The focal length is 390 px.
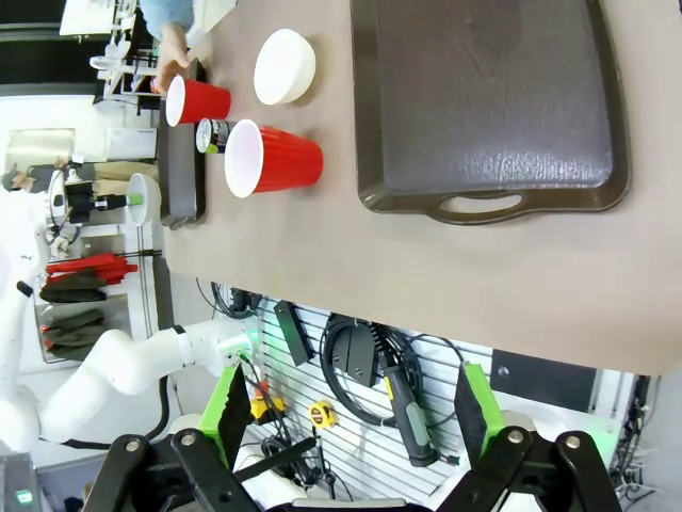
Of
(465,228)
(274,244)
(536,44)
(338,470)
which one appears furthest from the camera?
(338,470)

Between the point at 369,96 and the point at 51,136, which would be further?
the point at 51,136

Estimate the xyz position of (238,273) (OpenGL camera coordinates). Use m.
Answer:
(-0.208, -0.018, -0.726)

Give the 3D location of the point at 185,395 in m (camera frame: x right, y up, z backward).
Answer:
(-1.802, -1.467, -3.928)

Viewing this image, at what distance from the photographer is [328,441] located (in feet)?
2.707

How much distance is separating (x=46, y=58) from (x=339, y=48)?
4.079 m

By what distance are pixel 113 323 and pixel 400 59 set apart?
13.155 feet

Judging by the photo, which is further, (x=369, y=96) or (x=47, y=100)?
(x=47, y=100)

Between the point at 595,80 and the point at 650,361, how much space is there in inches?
9.31

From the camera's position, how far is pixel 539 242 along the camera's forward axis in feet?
1.026

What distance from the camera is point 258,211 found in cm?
64.6

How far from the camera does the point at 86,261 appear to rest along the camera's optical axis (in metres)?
3.098

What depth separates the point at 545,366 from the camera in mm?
439

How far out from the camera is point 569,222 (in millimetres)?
290

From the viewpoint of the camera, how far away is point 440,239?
39.1cm

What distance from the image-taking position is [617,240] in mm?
259

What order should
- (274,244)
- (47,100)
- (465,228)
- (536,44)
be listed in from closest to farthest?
1. (536,44)
2. (465,228)
3. (274,244)
4. (47,100)

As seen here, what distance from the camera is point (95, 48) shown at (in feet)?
9.585

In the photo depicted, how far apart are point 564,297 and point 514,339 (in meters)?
0.066

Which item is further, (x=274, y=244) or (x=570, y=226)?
(x=274, y=244)

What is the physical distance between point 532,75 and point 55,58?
4331 mm

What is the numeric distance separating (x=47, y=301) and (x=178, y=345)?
3.158m

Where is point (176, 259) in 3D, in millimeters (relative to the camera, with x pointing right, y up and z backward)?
(-473, 13, -1007)
